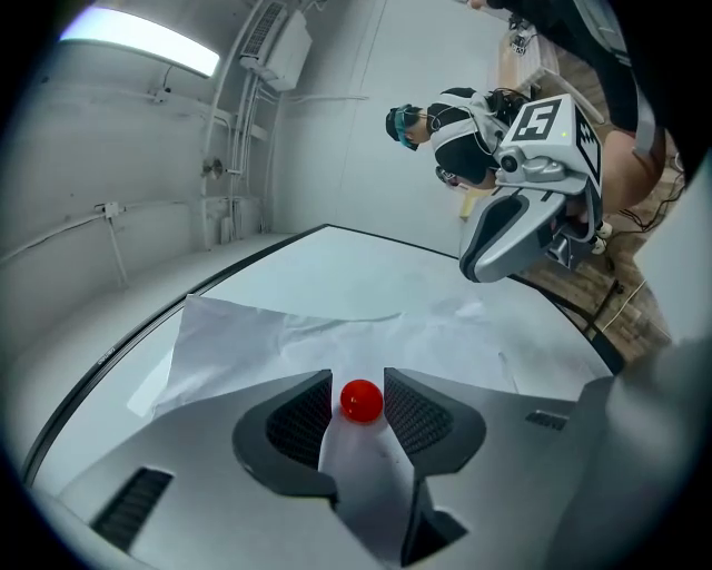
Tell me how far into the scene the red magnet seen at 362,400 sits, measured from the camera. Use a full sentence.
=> Along the camera's viewing axis, the red magnet seen at 362,400 is 3.9 inches out.
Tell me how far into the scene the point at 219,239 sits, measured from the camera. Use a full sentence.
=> Along the camera's viewing axis, the point at 219,239 is 54.8 inches out.
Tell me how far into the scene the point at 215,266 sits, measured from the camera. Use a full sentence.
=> Along the camera's viewing axis, the point at 215,266 is 40.4 inches out.
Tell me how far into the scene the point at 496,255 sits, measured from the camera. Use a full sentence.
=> Along the camera's viewing axis, the point at 496,255 is 4.1 inches out.
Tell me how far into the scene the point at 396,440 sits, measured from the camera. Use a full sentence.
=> Along the camera's viewing axis, the point at 396,440 is 3.3 inches out.
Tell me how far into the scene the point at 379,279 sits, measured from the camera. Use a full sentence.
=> Along the camera's viewing axis, the point at 379,279 is 10.9 inches out.
